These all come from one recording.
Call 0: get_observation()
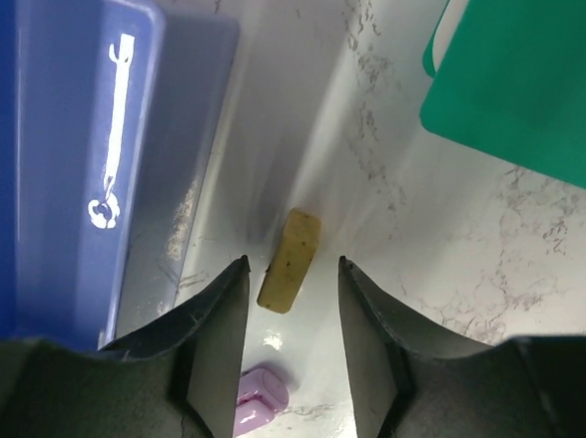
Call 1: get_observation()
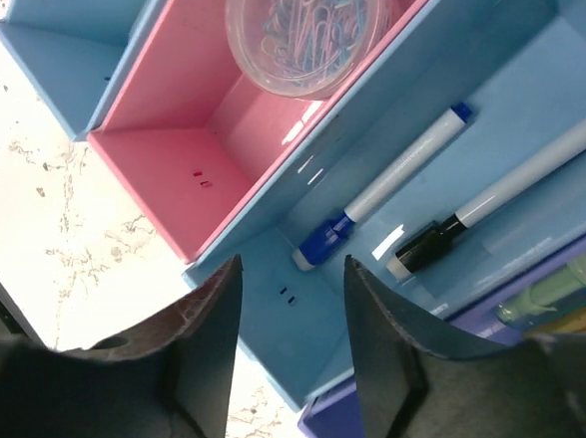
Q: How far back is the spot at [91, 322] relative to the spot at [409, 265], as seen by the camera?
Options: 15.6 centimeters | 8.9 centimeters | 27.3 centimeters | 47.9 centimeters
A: 15.6 centimeters
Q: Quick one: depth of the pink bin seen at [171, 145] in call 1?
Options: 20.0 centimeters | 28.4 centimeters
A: 20.0 centimeters
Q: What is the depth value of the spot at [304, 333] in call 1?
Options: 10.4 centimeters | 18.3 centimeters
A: 18.3 centimeters
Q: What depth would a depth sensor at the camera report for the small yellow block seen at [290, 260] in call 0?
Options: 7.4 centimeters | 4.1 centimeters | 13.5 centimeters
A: 13.5 centimeters
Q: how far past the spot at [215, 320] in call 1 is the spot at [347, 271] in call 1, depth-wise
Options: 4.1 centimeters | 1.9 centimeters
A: 4.1 centimeters
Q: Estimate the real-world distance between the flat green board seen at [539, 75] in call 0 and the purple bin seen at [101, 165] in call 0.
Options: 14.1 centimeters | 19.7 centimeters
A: 14.1 centimeters
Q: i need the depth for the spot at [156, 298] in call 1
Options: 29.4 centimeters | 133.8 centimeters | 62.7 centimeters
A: 29.4 centimeters
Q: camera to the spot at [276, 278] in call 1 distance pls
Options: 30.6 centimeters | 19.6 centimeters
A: 19.6 centimeters
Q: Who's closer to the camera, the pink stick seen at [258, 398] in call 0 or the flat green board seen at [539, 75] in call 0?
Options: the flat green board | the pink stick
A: the flat green board
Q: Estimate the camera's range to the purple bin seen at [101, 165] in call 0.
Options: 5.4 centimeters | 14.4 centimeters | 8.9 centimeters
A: 14.4 centimeters
